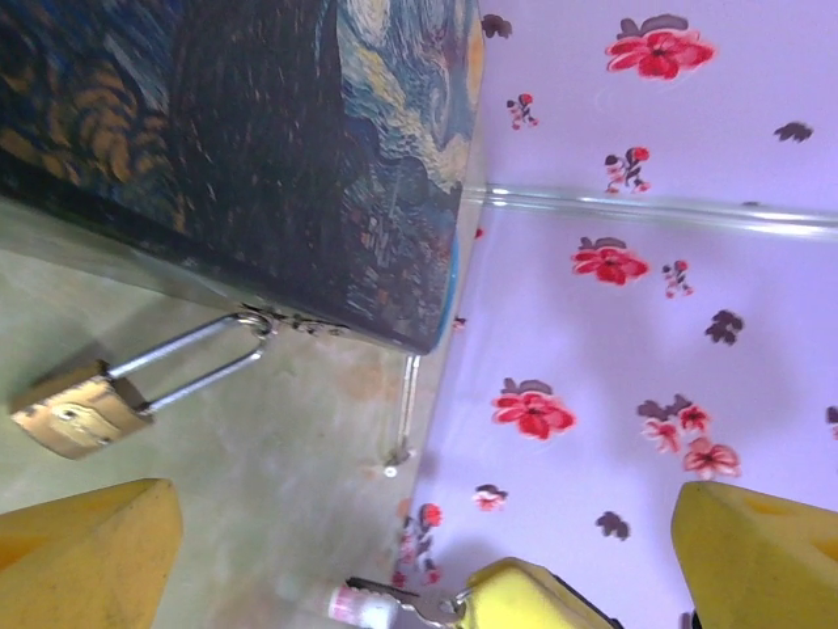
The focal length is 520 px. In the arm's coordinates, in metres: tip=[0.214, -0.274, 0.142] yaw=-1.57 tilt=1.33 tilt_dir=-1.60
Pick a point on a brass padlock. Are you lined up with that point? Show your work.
Brass padlock: pixel (85, 409)
Spot straight below the gripper: (222, 432)
Gap right in the image ≈ 0.019 m (measured in the arm's xy plane; from this camera angle, the point appears left of the landing spot)
Gap up in the image ≈ -0.025 m (measured in the arm's xy plane; from this camera angle, the point appears above the landing spot)
Image right, in the arm's axes = (cos(yaw), sin(yaw)) = (cos(-1.57), sin(-1.57)) = (0.001, -1.000)
Image up, in the arm's axes = (-sin(yaw), cos(yaw)) = (1.000, 0.001)
Move = gap right * image right + gap up * image up = 0.019 * (0.001, -1.000) + (-0.025) * (1.000, 0.001) = (-0.025, -0.019) m
Target = tip + move = (0.214, -0.274) + (-0.025, -0.019) = (0.189, -0.293) m
Distance to move = sqrt((-0.025)^2 + (-0.019)^2) = 0.031 m
Lined up (within 0.02 m)? 0.031 >= 0.02, so no
